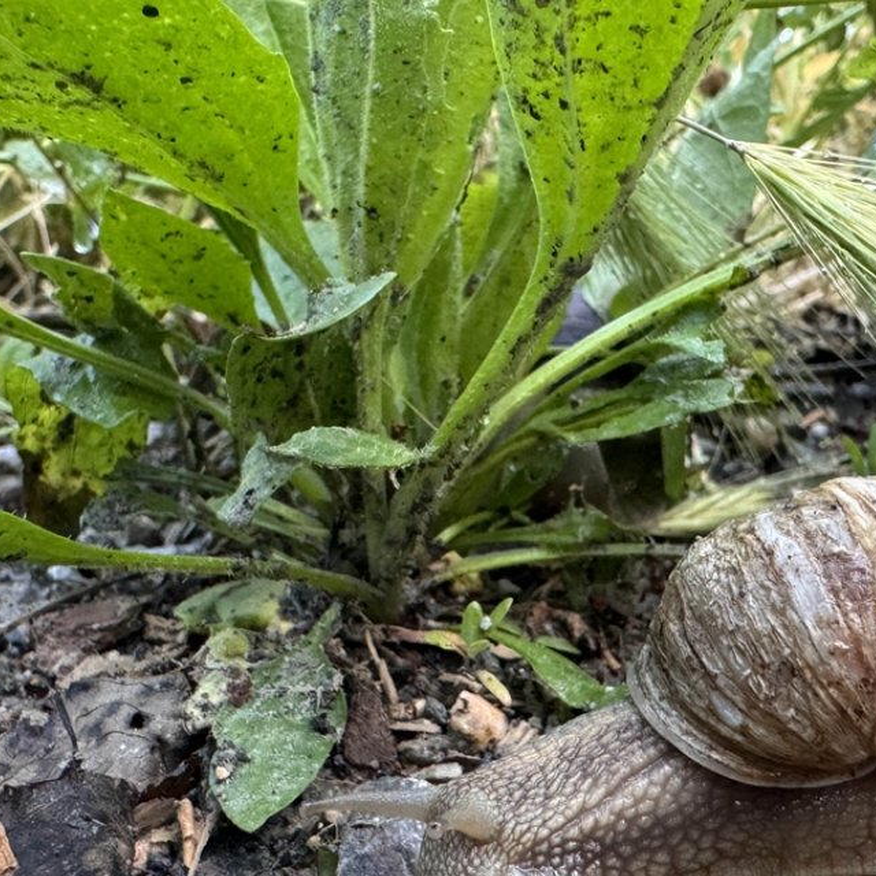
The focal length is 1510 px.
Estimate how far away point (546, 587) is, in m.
0.180
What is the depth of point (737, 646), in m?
0.130
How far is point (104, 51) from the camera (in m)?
0.128
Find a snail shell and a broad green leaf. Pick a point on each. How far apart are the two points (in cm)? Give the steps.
Snail shell: at (868, 635), depth ≈ 12.5 cm
Broad green leaf: at (278, 730), depth ≈ 14.1 cm
Gap across the image ≈ 5.2 cm
Depth gap = 14.1 - 12.5 = 1.6 cm
Distance = sqrt(gap across the image^2 + depth gap^2) = sqrt(5.2^2 + 1.6^2) = 5.4 cm
